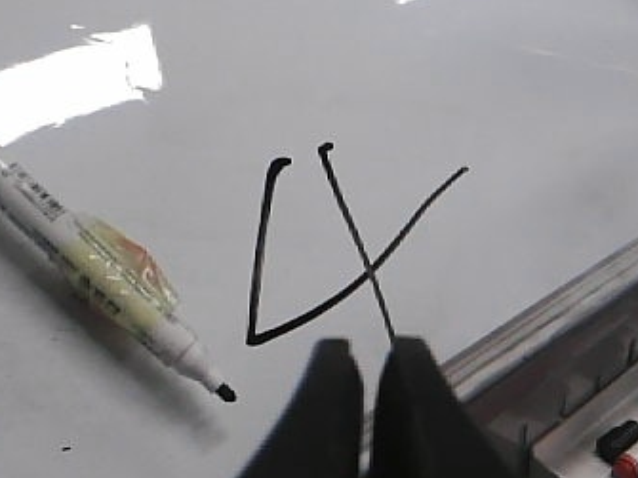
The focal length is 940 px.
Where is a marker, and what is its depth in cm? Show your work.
Location: (109, 267)
Edges: (80, 296), (126, 238)
Size in the image = √((126 − 80)² + (296 − 238)²) = 74 px
Physical size ≈ 2.7 cm
Depth = focal length × physical size / size in the image = 940 × 2.7 / 74 = 34.3 cm
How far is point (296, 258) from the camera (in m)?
0.402
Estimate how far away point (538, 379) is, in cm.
58.9
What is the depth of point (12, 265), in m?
0.344
